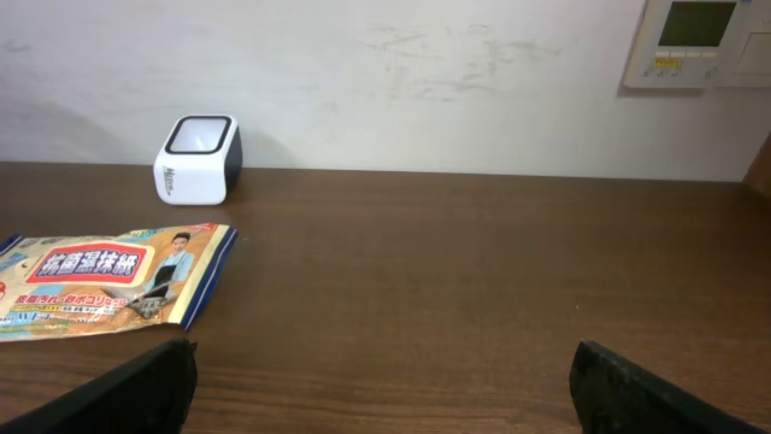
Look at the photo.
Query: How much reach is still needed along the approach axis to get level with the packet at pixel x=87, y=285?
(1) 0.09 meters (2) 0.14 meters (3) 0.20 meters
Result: (3)
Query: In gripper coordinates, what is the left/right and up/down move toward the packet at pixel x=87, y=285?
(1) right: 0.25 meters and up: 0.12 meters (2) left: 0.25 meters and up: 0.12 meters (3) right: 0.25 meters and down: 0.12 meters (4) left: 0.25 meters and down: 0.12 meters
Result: (4)
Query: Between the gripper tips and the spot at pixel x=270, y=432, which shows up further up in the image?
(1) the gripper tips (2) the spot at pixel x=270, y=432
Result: (1)
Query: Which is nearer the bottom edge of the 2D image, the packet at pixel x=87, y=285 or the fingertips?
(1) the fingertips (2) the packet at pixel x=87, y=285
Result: (1)
